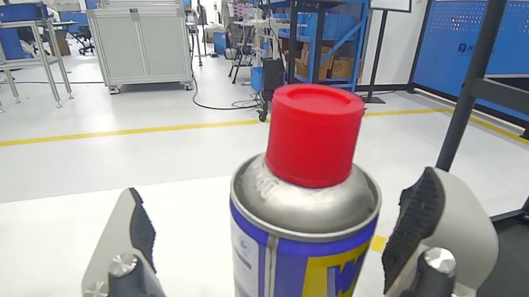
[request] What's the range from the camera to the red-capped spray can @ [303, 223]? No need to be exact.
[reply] Approximately 4 inches
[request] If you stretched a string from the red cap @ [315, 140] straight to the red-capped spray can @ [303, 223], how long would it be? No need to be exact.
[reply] Approximately 1 inch
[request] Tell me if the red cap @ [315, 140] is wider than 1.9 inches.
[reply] No
